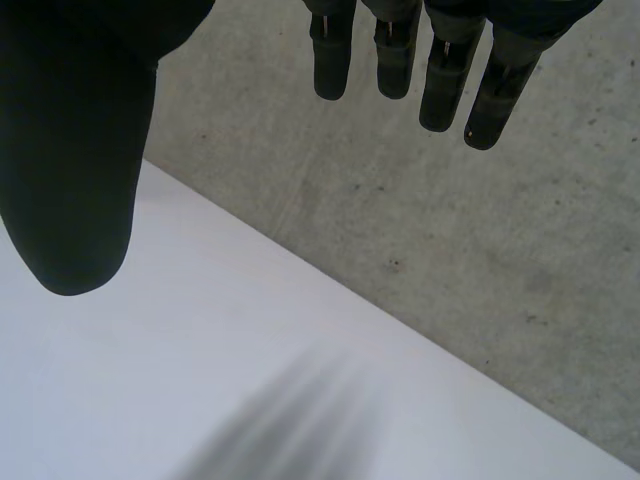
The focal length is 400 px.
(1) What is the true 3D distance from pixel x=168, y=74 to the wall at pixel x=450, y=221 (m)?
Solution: 0.59 m
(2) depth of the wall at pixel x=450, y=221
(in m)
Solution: 0.58 m
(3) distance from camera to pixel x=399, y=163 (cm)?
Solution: 60 cm
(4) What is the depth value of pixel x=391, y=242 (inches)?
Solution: 24 in
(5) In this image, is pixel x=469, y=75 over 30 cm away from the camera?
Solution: yes
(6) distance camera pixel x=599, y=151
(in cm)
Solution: 50 cm
